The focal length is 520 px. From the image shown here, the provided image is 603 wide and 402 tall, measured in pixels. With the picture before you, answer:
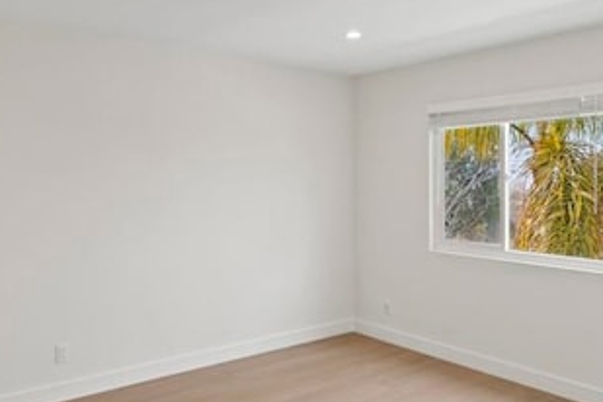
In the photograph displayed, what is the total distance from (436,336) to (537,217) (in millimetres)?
1266

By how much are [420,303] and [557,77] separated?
2.08 m

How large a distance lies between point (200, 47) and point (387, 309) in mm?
2793

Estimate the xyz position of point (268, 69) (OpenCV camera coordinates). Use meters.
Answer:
(-0.29, -1.14, 4.44)

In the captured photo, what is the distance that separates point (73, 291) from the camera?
11.4 ft

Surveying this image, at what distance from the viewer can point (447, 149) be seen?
4473 millimetres

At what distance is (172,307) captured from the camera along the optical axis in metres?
3.94

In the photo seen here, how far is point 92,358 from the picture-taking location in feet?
11.7

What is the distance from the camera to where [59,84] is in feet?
11.1

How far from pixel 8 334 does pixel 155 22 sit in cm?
218

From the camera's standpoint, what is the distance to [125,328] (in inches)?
146

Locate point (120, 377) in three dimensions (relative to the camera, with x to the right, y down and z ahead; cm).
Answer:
(-128, 124, 368)

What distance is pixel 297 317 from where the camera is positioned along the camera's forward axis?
4697 millimetres

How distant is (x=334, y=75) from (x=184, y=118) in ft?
5.32

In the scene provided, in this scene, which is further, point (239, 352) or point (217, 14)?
point (239, 352)

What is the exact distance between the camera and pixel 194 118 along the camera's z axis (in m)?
4.00

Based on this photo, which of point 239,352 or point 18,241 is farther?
point 239,352

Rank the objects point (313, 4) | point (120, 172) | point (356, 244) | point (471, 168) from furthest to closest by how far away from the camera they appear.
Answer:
point (356, 244), point (471, 168), point (120, 172), point (313, 4)

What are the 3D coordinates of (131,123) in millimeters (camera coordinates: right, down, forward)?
(-1225, -558, 3687)

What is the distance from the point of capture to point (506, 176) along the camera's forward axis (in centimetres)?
413

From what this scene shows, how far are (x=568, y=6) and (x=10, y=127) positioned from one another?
3.43m

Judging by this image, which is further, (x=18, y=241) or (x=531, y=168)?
(x=531, y=168)

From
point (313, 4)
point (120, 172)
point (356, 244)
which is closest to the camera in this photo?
point (313, 4)
